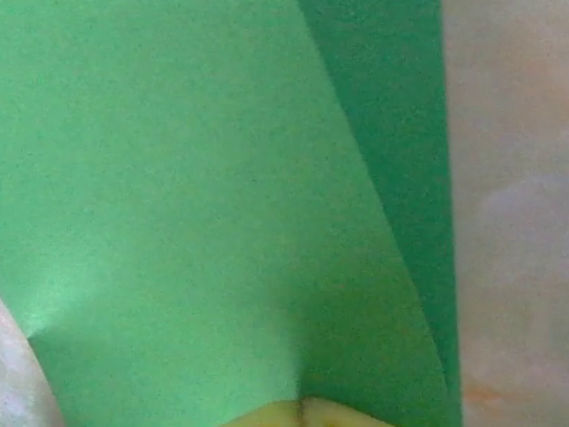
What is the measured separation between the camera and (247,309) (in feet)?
0.30

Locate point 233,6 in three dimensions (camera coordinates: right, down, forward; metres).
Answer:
(-0.007, -0.029, 0.078)

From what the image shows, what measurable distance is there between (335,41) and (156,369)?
7.3cm

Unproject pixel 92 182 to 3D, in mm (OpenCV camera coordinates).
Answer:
(-37, -6, 106)

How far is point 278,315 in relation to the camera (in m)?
0.09

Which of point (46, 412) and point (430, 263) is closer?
point (430, 263)

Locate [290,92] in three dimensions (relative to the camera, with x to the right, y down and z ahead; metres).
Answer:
(0.001, -0.017, 0.077)

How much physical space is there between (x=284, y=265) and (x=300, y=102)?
2.5cm

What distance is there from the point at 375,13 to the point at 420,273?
3.5 cm

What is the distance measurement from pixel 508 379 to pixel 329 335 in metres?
0.03

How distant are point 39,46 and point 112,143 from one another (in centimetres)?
2.5

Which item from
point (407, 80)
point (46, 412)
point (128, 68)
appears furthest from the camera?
point (46, 412)

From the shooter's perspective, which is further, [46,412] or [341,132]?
[46,412]

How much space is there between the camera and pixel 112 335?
116mm

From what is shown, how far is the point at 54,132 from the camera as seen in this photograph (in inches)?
4.28

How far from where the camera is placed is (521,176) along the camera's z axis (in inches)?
2.59

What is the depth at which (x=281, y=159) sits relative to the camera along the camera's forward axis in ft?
0.27

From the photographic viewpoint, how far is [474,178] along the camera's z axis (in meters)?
0.07

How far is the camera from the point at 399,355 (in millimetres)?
80

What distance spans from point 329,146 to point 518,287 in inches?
1.21

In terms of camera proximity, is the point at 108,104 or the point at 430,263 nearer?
the point at 430,263

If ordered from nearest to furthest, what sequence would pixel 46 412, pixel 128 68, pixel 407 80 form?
1. pixel 407 80
2. pixel 128 68
3. pixel 46 412

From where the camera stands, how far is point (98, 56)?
9.6 centimetres
